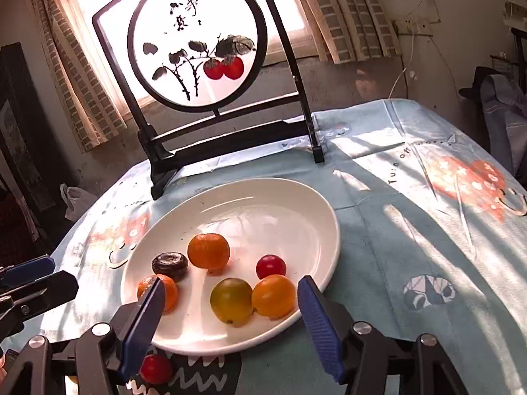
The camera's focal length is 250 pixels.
Horizontal centring requires the dark wrinkled fruit at <171, 264> to move toward the right.
Moving the dark wrinkled fruit at <171, 264> over to the white plate at <264, 216> requires a horizontal shift in the frame to the right.
The side of the image the dark wrinkled fruit at <171, 264> must move toward to reach the small red tomato at <270, 264> is the right.
The white plate at <264, 216> is offset from the smooth orange fruit at <208, 250>, in the camera's directions, by 66 millimeters to the right, 36 millimeters up and 63 millimeters forward.
